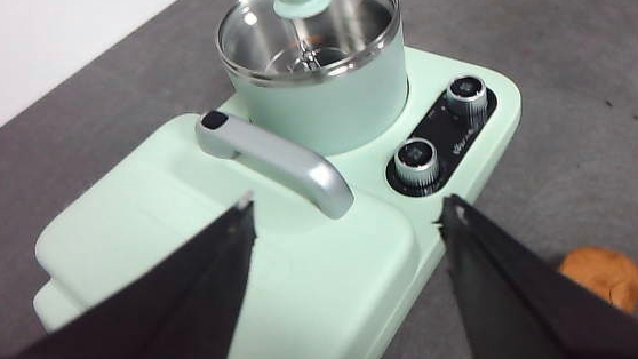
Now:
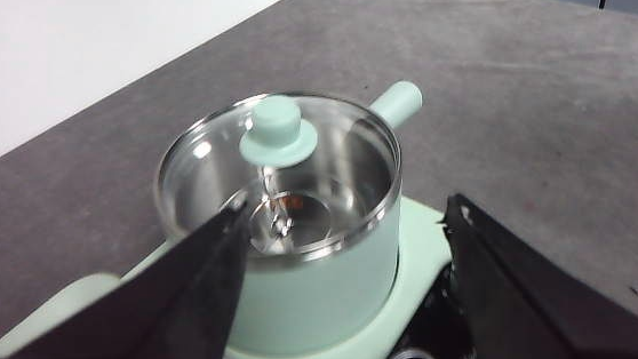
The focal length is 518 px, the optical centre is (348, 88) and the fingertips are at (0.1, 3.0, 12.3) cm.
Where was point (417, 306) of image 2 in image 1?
[421, 119]
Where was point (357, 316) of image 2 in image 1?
[374, 125]
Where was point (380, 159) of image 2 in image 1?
[384, 12]
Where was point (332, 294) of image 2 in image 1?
[351, 104]
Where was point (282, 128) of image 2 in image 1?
out of view
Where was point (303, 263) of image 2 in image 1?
[327, 78]
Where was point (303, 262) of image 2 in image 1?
[327, 77]
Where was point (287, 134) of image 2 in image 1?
out of view
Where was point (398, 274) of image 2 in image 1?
[408, 101]
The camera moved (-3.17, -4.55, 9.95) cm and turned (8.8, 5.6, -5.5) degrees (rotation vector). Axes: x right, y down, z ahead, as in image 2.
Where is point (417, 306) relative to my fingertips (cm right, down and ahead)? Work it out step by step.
In image 1: (421, 119)
Lens distortion: small
Corrected for the turn = (421, 119) rotated by (-8.8, -5.6, 5.5) degrees = (364, 204)
Parallax in y = 204 - 306 = -102 px
Pixels from centre = 204 - 88 = 116 px
Depth = (focal length × move down - pixels from centre × move ahead) / parallax = (518 × (-4.55) - 116 × 9.95) / (-102) = (-2356.9 - 1154.2) / (-102) = -3511.1 / (-102) = 34.4 cm
Right of the camera = (x - centre x) × depth / focal length = (417 - 348) × 34.4 / 518 = 4.6 cm
Down from the camera = (y - centre y) × depth / focal length = (306 - 88) × 34.4 / 518 = 14.5 cm
From the fingertips = (right, down, depth) - fingertips = (4.6, 14.5, 34.4) - (0.1, 3.0, 12.3) = (4.5, 11.5, 22.1) cm
Would closing now pinch that exact spot? no
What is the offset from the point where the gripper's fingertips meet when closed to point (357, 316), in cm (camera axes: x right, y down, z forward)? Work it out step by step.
In image 1: (374, 125)
Lens distortion: small
Corrected for the turn = (374, 125) rotated by (-8.8, -5.6, 5.5) degrees = (316, 206)
Parallax in y = 206 - 316 = -110 px
Pixels from centre = 206 - 88 = 118 px
Depth = (focal length × move down - pixels from centre × move ahead) / parallax = (518 × (-4.55) - 118 × 9.95) / (-110) = (-2356.9 - 1174.1) / (-110) = -3531 / (-110) = 32.1 cm
Right of the camera = (x - centre x) × depth / focal length = (357 - 348) × 32.1 / 518 = 0.6 cm
Down from the camera = (y - centre y) × depth / focal length = (316 - 88) × 32.1 / 518 = 14.1 cm
From the fingertips = (right, down, depth) - fingertips = (0.6, 14.1, 32.1) - (0.1, 3.0, 12.3) = (0.5, 11.1, 19.8) cm
Would closing now pinch that exact spot? no
